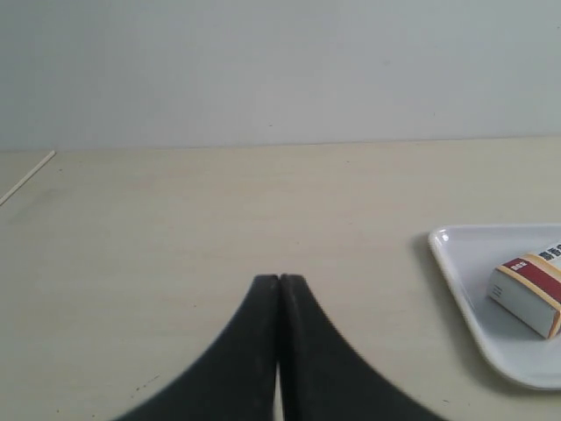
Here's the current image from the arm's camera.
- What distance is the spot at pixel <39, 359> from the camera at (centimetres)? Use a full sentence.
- The spot at pixel <39, 359> lies at roughly 34.1 centimetres from the camera.
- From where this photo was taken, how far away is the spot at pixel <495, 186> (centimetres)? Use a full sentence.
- Along the camera's viewing axis, the spot at pixel <495, 186> is 54.9 centimetres out.
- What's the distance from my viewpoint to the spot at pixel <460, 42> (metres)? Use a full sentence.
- The range from the camera to the spot at pixel <460, 42> is 0.606 metres.
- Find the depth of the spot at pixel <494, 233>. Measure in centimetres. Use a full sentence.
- Measured from the camera, the spot at pixel <494, 233> is 45.9 centimetres away.
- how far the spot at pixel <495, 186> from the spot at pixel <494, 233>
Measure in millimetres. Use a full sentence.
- The Euclidean distance from the spot at pixel <495, 186> to the spot at pixel <494, 233> measures 113 millimetres.
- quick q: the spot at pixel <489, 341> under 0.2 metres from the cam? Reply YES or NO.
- NO.
